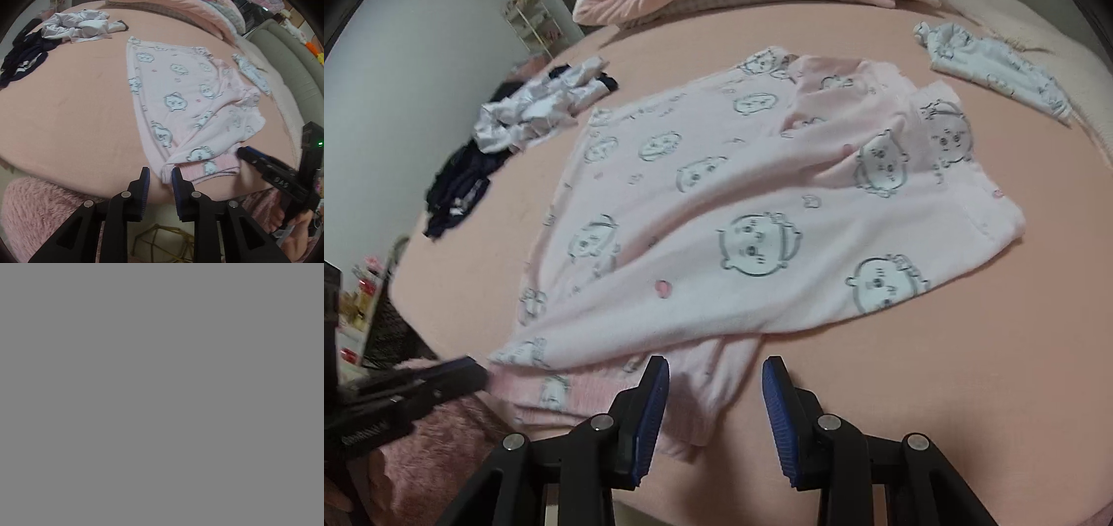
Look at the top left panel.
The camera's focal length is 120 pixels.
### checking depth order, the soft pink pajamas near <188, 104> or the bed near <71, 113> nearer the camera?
The closer one is the bed.

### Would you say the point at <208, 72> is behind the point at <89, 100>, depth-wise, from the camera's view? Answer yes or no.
yes

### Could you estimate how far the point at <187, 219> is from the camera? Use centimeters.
Estimated at 6.8 cm.

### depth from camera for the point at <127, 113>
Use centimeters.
Around 17.5 cm.

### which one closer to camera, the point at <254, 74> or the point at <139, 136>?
The point at <139, 136> is nearer.

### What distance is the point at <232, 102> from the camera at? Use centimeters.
24.6 cm, roughly.

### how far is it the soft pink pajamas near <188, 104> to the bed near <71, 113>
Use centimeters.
Best guess: 19.4 cm.

